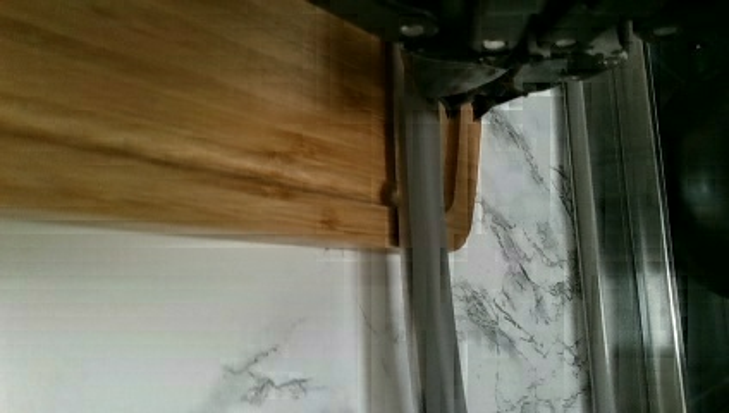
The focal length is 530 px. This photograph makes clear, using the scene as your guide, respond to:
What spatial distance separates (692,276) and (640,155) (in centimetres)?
8.5

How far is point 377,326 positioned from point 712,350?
0.293 m

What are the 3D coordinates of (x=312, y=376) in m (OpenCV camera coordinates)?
(-0.020, 0.059, 0.181)

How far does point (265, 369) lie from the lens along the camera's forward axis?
0.168 metres

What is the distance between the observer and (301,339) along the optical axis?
0.180 meters

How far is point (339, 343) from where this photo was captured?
0.191 m

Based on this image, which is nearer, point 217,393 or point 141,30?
point 141,30

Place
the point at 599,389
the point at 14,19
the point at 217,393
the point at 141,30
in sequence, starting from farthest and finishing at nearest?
the point at 599,389, the point at 217,393, the point at 141,30, the point at 14,19

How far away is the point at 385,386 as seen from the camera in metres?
0.204

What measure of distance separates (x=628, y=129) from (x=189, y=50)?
0.264 metres

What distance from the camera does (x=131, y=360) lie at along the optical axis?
14.1cm

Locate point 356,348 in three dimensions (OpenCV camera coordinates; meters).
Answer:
(-0.006, 0.055, 0.197)

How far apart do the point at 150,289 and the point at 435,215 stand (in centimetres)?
9.2

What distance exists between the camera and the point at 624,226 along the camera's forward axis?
1.021 feet

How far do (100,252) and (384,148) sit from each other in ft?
0.325

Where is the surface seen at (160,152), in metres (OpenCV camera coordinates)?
(-0.054, -0.012, 0.135)

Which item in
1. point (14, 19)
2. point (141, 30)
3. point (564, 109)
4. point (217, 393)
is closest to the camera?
point (14, 19)

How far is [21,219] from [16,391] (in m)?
0.040

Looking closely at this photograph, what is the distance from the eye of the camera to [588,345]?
32.7cm

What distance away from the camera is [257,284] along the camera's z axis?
17.1 centimetres

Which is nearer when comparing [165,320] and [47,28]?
[47,28]

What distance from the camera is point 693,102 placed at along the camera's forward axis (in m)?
0.317

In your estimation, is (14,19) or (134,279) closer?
(14,19)
